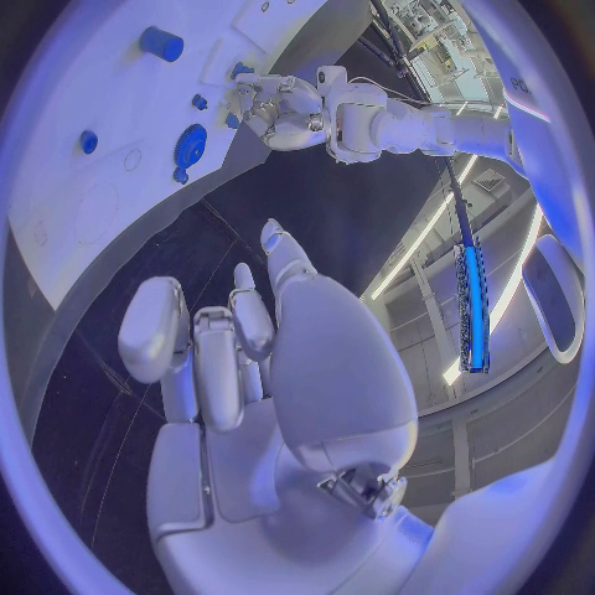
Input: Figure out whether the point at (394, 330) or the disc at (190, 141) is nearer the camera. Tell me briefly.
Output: That's the disc at (190, 141).
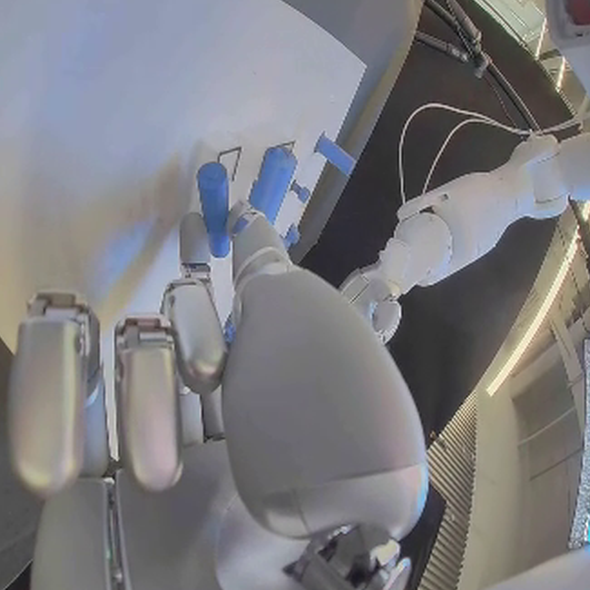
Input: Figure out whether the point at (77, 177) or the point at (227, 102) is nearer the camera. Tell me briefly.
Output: That's the point at (77, 177).
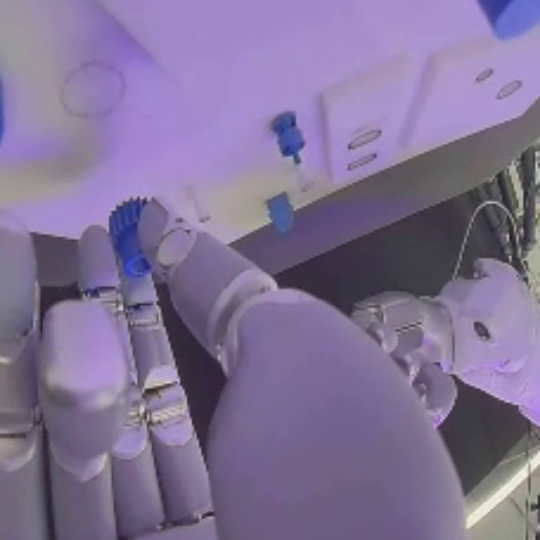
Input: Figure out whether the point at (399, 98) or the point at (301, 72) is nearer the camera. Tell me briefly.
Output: That's the point at (301, 72).
